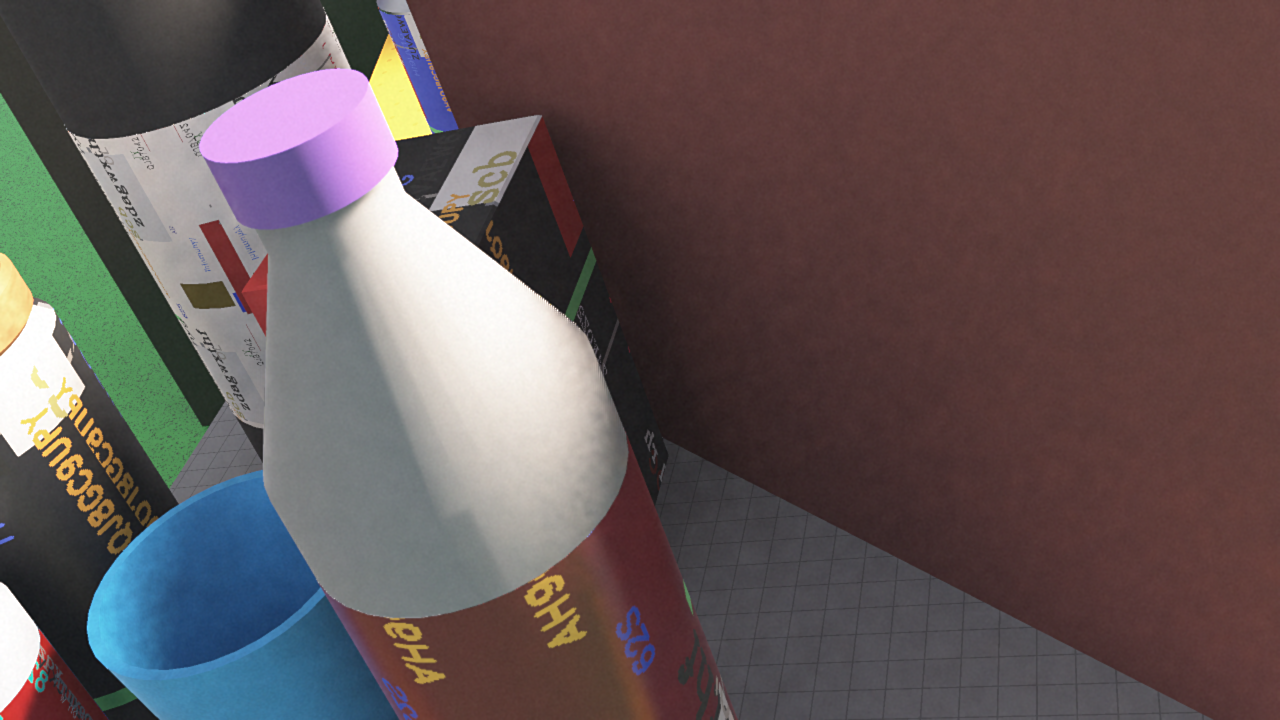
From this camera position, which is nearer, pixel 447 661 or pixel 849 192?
pixel 447 661

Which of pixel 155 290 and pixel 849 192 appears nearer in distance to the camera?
pixel 849 192

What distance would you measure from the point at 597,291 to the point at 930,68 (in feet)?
0.56

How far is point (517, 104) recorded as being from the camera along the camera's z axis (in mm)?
437

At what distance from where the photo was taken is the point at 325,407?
254 mm

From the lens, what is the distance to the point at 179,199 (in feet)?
1.45

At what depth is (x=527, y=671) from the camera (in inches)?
10.93

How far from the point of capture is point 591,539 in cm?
27.3

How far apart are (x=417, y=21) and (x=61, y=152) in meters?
1.83

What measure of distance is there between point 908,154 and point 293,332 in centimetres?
13.8

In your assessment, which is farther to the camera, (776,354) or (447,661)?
(776,354)

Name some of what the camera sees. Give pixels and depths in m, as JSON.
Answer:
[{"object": "bottle", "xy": [447, 442], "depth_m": 0.253}]

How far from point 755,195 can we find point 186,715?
0.608 feet

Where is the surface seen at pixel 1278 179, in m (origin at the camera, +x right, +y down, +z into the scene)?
(0.107, -0.030, 0.246)

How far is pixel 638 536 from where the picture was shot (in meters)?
0.29

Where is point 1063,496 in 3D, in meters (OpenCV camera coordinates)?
(0.099, 0.032, 0.345)

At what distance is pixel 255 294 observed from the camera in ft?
1.26

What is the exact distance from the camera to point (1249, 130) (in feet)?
0.80
